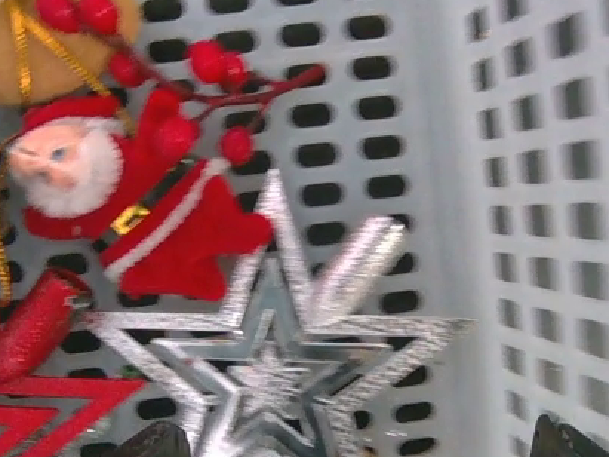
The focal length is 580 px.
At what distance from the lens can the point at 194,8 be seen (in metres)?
0.160

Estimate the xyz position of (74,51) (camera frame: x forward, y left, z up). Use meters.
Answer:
(0.156, 0.058, 0.045)

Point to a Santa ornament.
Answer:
(129, 196)

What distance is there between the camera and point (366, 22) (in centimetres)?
16.2

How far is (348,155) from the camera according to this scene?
6.36 inches

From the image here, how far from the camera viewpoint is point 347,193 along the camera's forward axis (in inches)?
6.38

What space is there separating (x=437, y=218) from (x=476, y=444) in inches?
2.61

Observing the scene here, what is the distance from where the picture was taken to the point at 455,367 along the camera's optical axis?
0.164 metres

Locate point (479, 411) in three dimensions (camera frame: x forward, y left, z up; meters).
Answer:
(0.163, -0.051, -0.053)

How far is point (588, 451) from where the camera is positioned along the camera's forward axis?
0.074 meters

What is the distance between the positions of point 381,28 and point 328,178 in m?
0.044

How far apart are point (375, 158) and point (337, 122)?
0.015 m

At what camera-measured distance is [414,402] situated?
0.544ft

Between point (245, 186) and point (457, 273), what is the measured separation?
0.211 ft

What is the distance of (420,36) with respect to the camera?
0.518ft

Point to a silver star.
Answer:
(280, 382)
